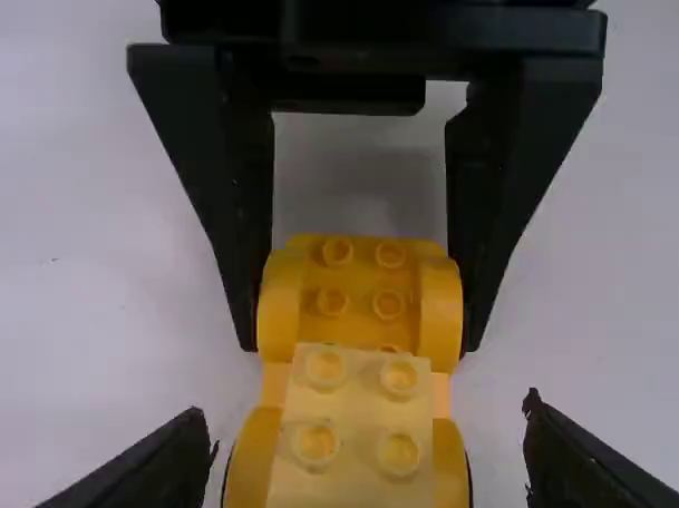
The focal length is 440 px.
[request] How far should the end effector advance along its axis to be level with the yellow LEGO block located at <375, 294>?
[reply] roughly 38 mm
